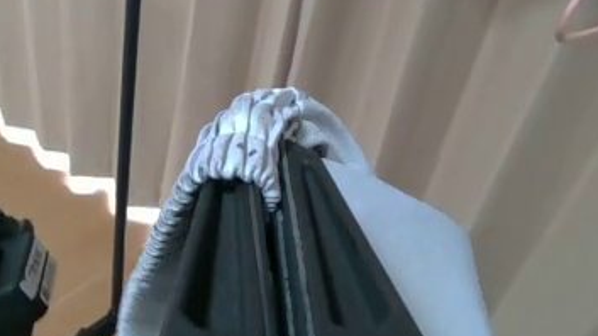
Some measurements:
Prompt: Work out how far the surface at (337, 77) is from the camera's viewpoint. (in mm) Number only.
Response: 897

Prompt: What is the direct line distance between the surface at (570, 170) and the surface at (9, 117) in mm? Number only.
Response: 1260

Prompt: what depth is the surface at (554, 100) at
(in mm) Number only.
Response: 788

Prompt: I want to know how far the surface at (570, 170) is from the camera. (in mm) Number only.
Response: 822

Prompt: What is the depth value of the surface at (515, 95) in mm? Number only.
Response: 804

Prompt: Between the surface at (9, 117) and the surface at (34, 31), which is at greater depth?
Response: surface at (9, 117)

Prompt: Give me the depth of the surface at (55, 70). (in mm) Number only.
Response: 1203

